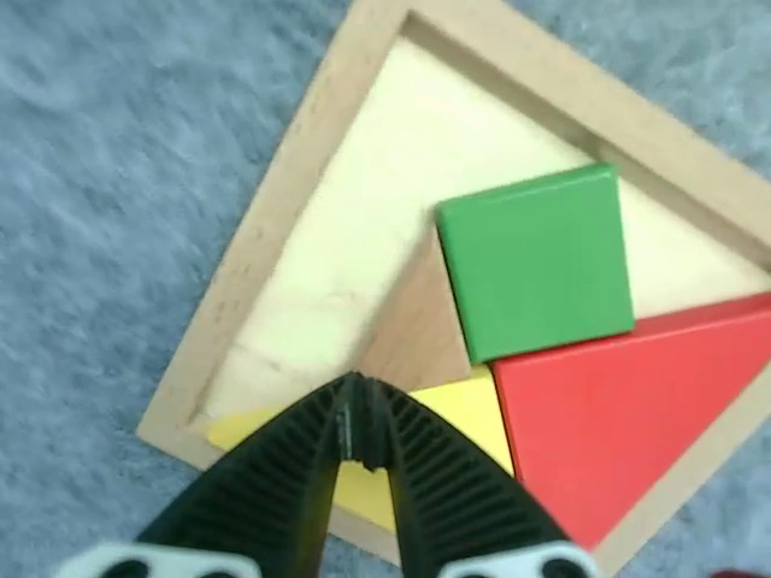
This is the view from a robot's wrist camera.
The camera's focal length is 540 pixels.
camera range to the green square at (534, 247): 108 mm
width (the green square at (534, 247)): 34 mm
